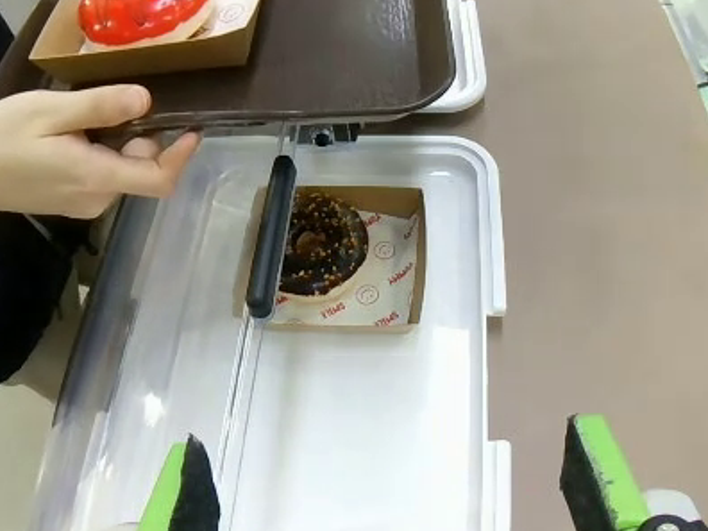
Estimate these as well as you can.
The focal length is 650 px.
**Question:** Need depth of the chocolate donut seen at 328,244 from the camera. Report lengths in centimeters. Answer in a sentence.
**Answer:** In camera coordinates, the chocolate donut seen at 328,244 has a depth of 51.4cm.

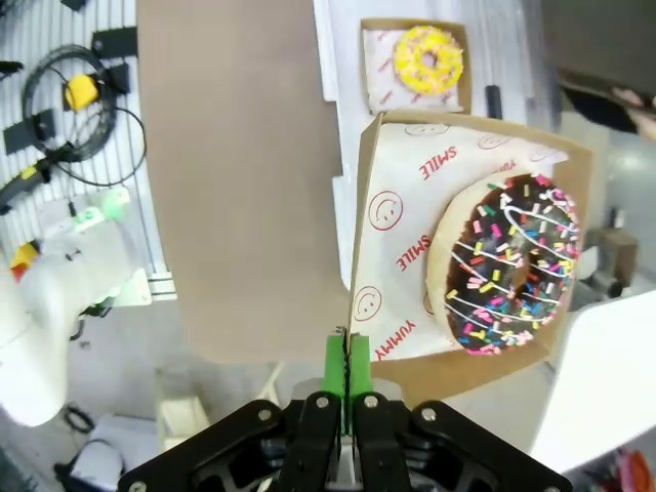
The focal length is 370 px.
**Question:** Need depth of point 581,432 from the camera. Report lengths in centimeters. Answer in a sentence.
**Answer:** In camera coordinates, point 581,432 has a depth of 77.8cm.

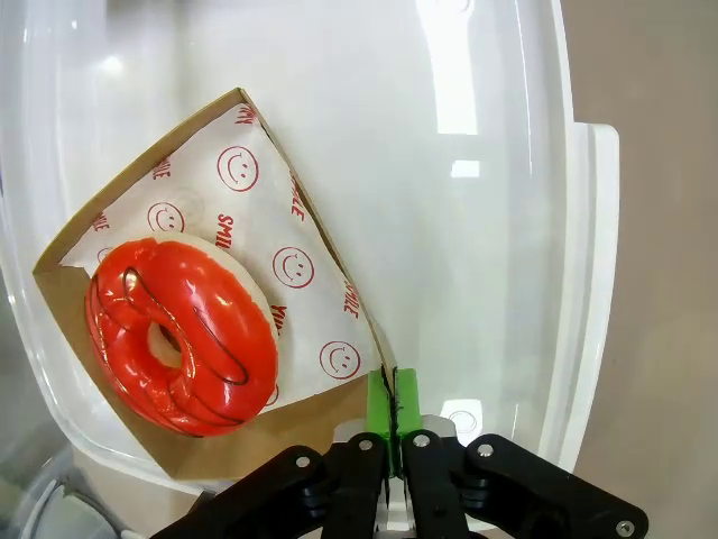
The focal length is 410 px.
**Question:** Need depth of the red donut seen at 178,334 from the camera. Report lengths in centimeters. Answer in a sentence.
**Answer:** In camera coordinates, the red donut seen at 178,334 has a depth of 13.9cm.

